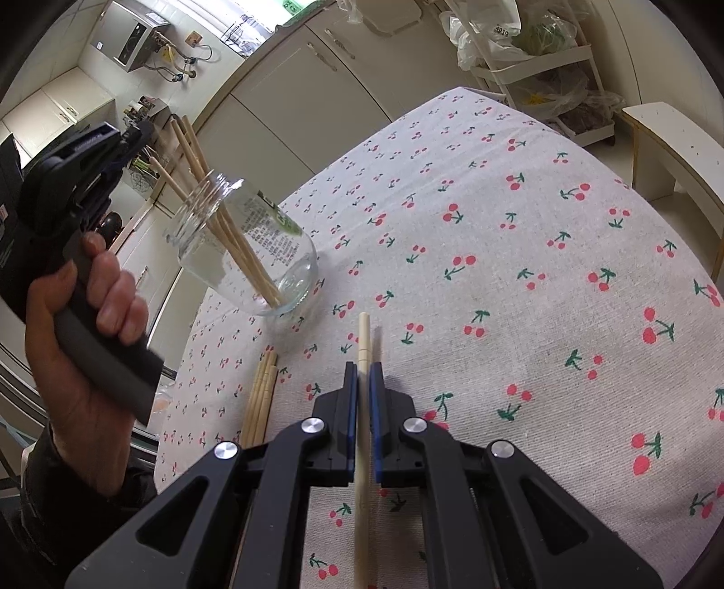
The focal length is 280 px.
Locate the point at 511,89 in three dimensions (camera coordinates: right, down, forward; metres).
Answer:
(0.407, -0.591, 0.516)

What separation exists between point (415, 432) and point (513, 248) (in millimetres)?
98

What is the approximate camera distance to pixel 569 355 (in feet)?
0.260

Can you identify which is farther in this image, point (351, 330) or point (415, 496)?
point (351, 330)

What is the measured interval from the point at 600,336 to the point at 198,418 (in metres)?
0.318

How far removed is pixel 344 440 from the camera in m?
0.076

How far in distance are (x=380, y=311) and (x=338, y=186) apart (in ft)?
0.687

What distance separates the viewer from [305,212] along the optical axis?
32.6 centimetres

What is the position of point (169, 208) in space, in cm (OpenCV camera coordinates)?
(-101.4, -49.6, 113.3)

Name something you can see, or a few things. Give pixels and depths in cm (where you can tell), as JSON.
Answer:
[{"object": "cherry-print tablecloth", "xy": [521, 281], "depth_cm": 10.9}, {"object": "clear glass jar", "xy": [247, 254]}]

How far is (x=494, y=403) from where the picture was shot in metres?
0.090

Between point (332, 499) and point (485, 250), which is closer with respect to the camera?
point (332, 499)

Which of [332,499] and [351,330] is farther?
[351,330]

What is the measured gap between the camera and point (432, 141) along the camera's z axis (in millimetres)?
228

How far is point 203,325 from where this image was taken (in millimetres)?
355

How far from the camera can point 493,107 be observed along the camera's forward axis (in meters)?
0.196

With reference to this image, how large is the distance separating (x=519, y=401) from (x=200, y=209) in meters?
0.202

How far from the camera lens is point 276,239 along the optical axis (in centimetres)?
18.7
